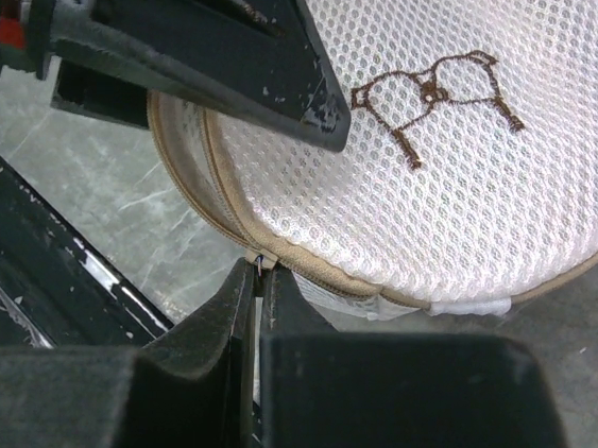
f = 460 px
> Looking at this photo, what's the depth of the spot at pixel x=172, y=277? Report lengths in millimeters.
294 millimeters
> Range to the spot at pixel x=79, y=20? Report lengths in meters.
0.084 meters
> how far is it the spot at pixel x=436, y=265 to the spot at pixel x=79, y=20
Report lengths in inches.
4.4 inches
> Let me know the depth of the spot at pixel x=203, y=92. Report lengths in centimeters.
10.7 centimeters
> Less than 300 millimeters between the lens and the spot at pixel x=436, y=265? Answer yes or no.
yes
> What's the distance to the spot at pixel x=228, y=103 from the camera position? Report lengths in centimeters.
11.1 centimeters
